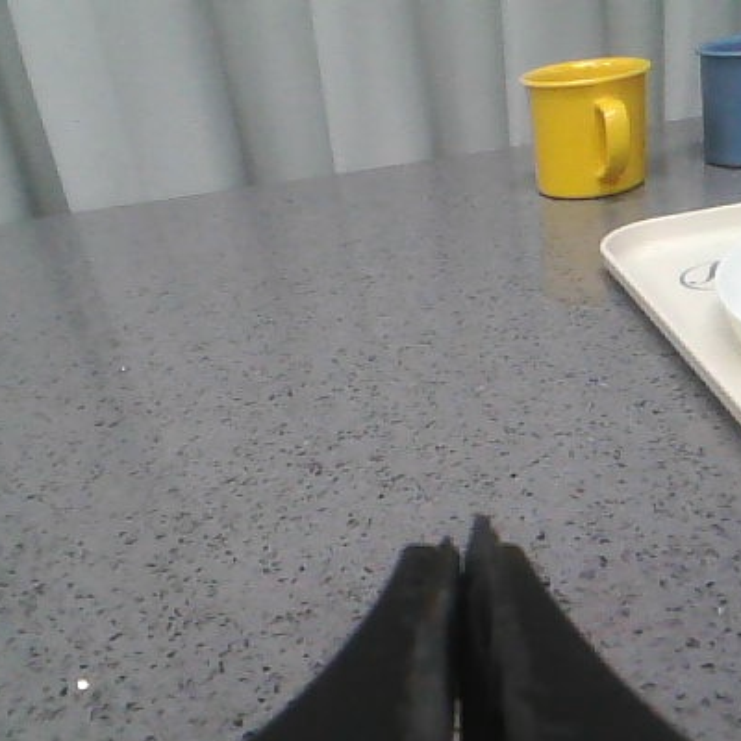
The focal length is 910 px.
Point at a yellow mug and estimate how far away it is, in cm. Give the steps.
Position in the image: (586, 100)
Edges: (534, 127), (645, 127)
Span in the image = 645 - 534 = 111 px
Actual span: about 6.4 cm
Depth = focal length * actual span / span in the image = 910 * 6.4 / 111 = 52.5 cm
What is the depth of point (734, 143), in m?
0.548
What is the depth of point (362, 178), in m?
0.660
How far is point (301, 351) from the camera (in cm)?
38.4
